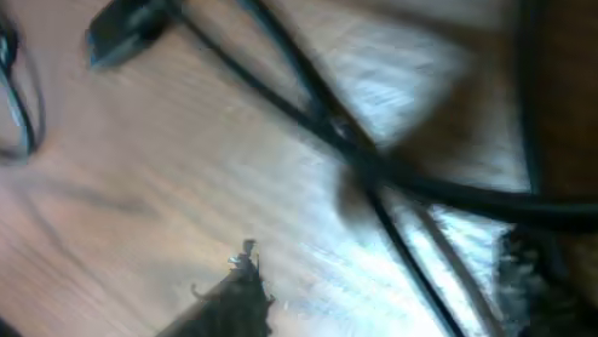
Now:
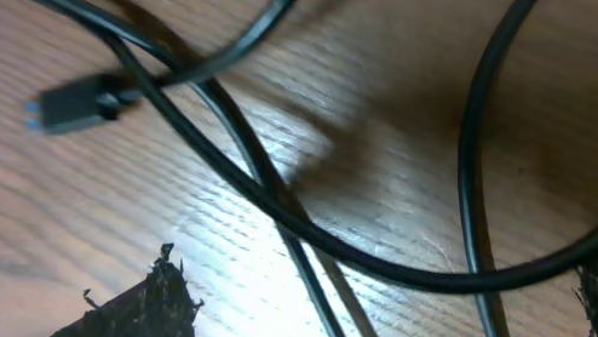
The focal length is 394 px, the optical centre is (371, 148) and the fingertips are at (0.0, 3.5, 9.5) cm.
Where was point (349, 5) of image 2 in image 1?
out of view
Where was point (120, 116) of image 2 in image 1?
[165, 34]
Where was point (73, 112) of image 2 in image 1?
[118, 35]
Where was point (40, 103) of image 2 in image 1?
[92, 34]
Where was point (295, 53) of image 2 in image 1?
out of view
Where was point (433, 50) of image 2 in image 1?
out of view
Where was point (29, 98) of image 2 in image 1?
[88, 28]
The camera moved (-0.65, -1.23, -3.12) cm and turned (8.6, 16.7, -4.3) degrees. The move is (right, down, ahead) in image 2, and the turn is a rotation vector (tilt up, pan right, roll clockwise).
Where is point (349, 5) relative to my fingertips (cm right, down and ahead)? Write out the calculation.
Same point in image 1: out of view, so can't triangulate
Depth ≈ 11.2 cm
Right of the camera = (x − centre x) × depth ÷ focal length = (349 − 371) × 11.2 ÷ 394 = -0.6 cm
Down from the camera = (y − centre y) × depth ÷ focal length = (5 − 148) × 11.2 ÷ 394 = -4.1 cm
Offset = (right, down, depth) − fingertips = (-0.6, -4.1, 11.2) − (0.0, 3.5, 9.5) = (-0.6, -7.6, 1.7) cm
Between the fingers? no
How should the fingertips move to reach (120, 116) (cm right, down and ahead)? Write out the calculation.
Same point in image 1: (165, 34)
Lens distortion: small
Corrected for the turn = (165, 34) rotated by (-8.6, -16.7, 4.3) degrees = (10, 55)
Disparity in x = 10 − 120 = -110 px
Pixels from centre = 10 − 371 = -361 px
Depth = (focal length × move right − pixels from centre × move ahead) ÷ disparity = (394 × (-0.65) − (-361) × (-3.12)) ÷ (-110) = (-256.1 − 1126.32) ÷ (-110) = -1382.42 ÷ (-110) = 12.6 cm
Right of the camera = (x − centre x) × depth ÷ focal length = (120 − 371) × 12.6 ÷ 394 = -8.0 cm
Down from the camera = (y − centre y) × depth ÷ focal length = (116 − 148) × 12.6 ÷ 394 = -1.0 cm
Offset = (right, down, depth) − fingertips = (-8.0, -1.0, 12.6) − (0.0, 3.5, 9.5) = (-8.0, -4.5, 3.1) cm
Between the fingers? no
